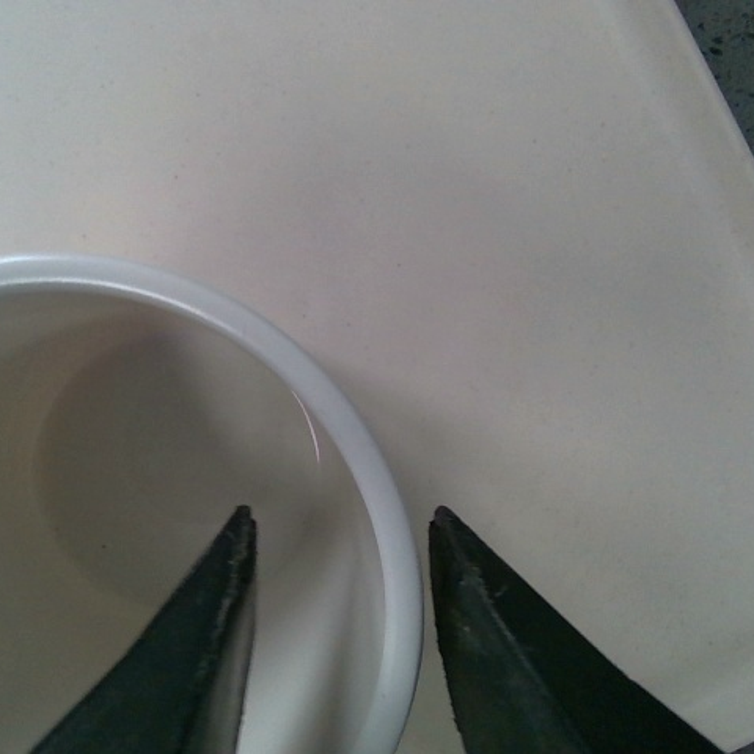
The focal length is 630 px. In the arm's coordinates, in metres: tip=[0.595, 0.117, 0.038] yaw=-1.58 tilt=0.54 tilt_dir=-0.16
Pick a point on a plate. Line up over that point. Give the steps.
Plate: at (417, 206)
Where the gripper would land: (340, 524)
Gap right in the picture ~ 0.029 m
Gap up in the picture ~ 0.069 m
Picture right, in the arm's axes = (cos(yaw), sin(yaw)) = (cos(-1.58), sin(-1.58)) = (-0.009, -1.000)
Picture up, in the arm's axes = (-sin(yaw), cos(yaw)) = (1.000, -0.009)
Move = gap right * picture right + gap up * picture up = 0.029 * (-0.009, -1.000) + 0.069 * (1.000, -0.009) = (0.069, -0.030) m
New position = tip + move = (0.595, 0.117) + (0.069, -0.030) = (0.664, 0.087) m
Distance to move = sqrt(0.069**2 + (-0.030)**2) = 0.075 m
Already lined up (within 0.02 m)? 0.075 >= 0.02, so no
